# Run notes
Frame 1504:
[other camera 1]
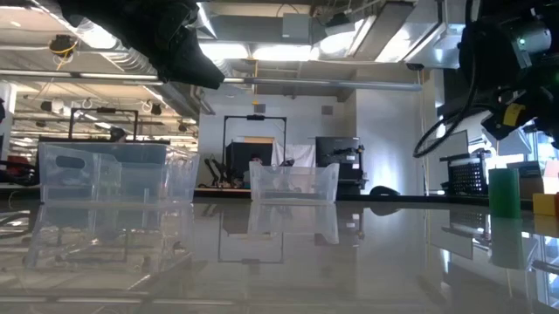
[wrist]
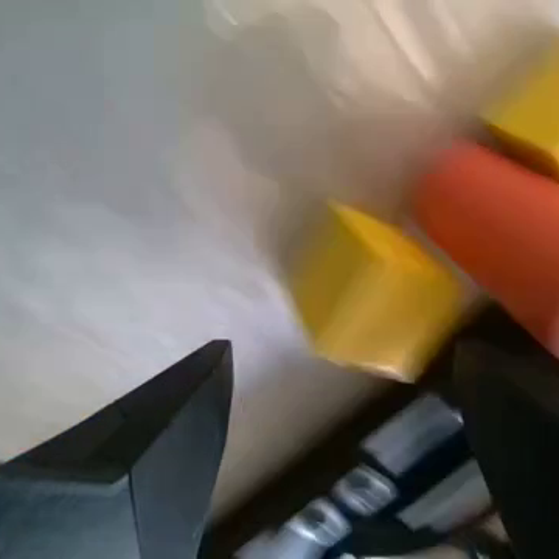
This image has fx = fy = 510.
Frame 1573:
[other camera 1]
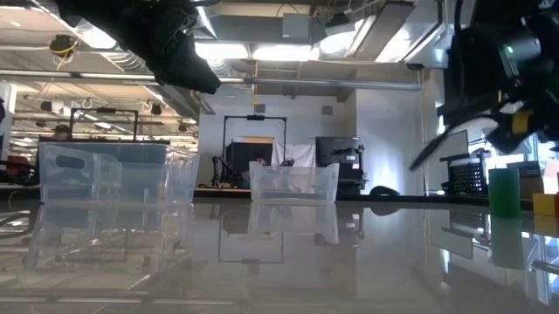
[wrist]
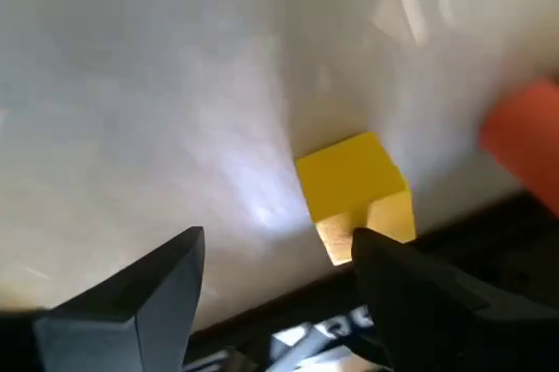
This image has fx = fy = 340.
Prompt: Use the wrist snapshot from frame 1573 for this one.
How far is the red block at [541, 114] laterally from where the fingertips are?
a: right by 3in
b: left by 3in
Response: a

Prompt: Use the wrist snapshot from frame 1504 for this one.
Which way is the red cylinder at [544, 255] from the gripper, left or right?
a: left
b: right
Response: b

